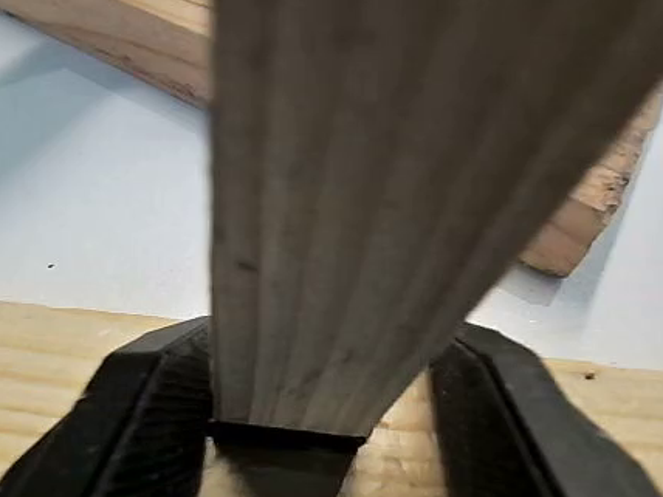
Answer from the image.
**Report the depth value at the spot at (89,336). Measure in centimeters. Just the number.**
9.7

**i need the depth for the crossbar @ (419,130)
Measure in centimeters. Just the number.**
3.7

**How far does the spot at (25,293) lie from the point of view of this shot (centimeters)? Just the number.**
11.5

**How far is the spot at (299,386) from me, looking through this camera (centimeters)? Just the number.**
6.6

**How far is the crossbar @ (419,130) to the spot at (25,293) (centimeters)? Just the number.**
11.7

**dist the spot at (525,140) to the spot at (89,336) (centimeters)? Just the number.**
9.3

**What's the depth to the spot at (525,140) (centimeters)? Just the number.**
3.9

**how far is the spot at (569,423) from the spot at (299,386) in real life
Measure in centimeters. Just the number.**
3.6

